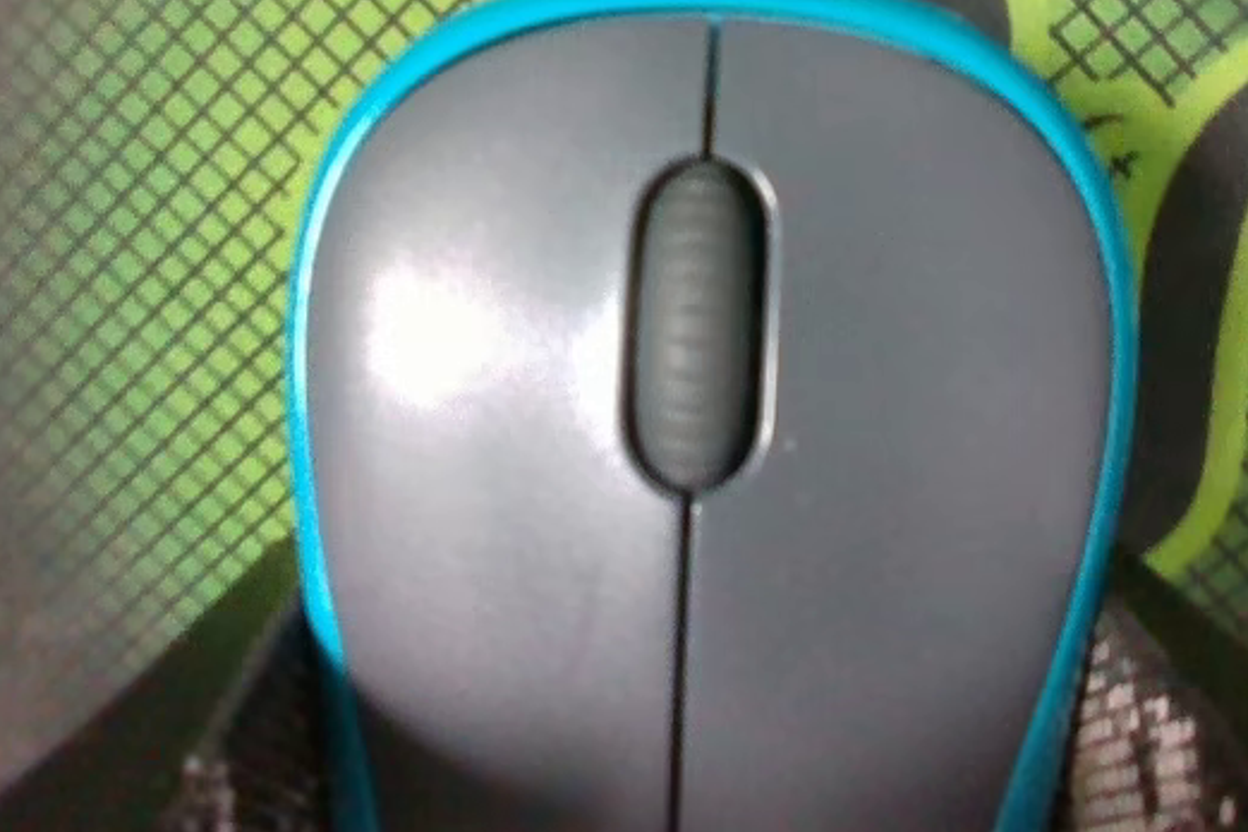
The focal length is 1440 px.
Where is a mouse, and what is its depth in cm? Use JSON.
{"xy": [712, 312], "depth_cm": 10.1}
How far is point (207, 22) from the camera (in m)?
0.15
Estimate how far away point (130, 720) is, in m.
0.10
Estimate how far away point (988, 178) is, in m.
0.10
